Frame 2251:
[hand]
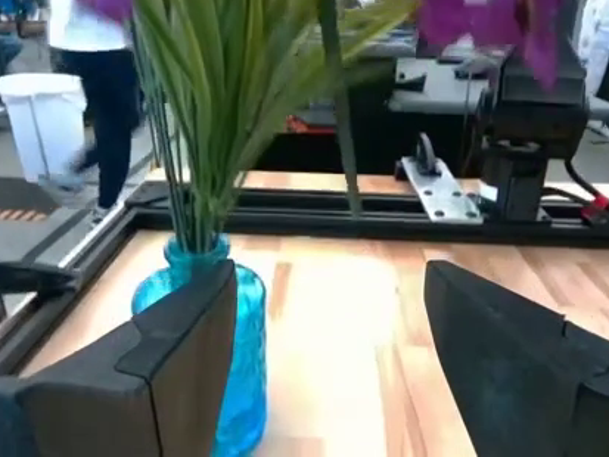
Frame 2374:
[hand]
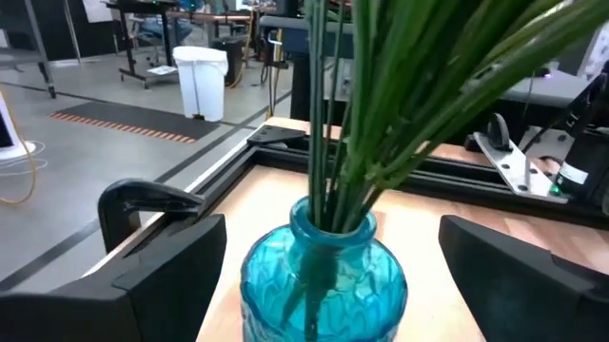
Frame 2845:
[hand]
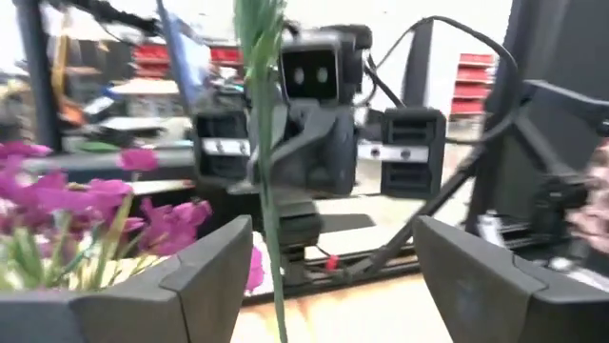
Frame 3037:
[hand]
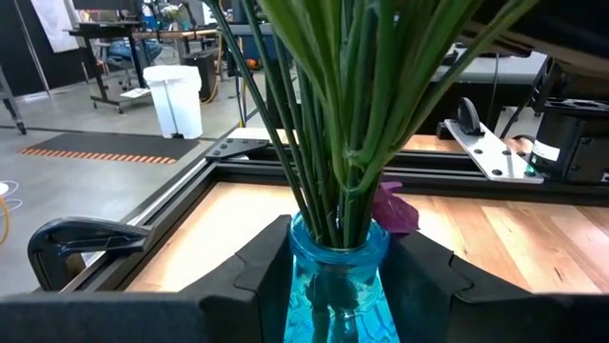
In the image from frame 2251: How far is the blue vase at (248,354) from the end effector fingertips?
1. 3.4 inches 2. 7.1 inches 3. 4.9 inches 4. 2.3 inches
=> 3.
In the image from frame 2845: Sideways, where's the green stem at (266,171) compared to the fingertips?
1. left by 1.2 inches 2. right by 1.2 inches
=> 1.
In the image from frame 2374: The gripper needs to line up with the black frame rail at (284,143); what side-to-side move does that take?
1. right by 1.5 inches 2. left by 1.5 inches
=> 2.
